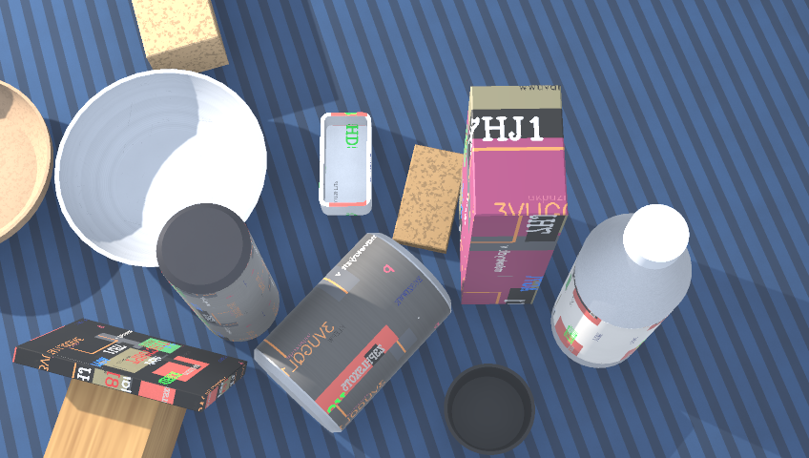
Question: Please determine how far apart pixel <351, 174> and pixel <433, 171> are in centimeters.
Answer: 5.7 cm

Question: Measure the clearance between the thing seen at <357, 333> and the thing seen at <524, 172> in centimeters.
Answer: 1.1 cm

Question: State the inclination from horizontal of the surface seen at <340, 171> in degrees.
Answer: 0 deg

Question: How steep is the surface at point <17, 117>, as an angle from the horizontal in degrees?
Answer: 36 deg

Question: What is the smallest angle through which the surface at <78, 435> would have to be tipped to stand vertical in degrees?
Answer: 90 deg

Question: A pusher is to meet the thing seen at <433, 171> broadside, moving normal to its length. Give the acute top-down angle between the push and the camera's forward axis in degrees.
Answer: 77 deg

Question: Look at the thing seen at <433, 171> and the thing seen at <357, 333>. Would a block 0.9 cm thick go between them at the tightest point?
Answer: Yes

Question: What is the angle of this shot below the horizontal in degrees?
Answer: 72 deg

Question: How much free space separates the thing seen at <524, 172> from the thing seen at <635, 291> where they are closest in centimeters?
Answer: 1.4 cm

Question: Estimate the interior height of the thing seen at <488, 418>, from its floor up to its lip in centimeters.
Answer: 1.6 cm

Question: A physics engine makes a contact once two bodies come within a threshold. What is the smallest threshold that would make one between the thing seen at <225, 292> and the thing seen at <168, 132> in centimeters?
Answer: 0.4 cm

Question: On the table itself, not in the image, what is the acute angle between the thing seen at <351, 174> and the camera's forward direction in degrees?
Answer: 2 deg

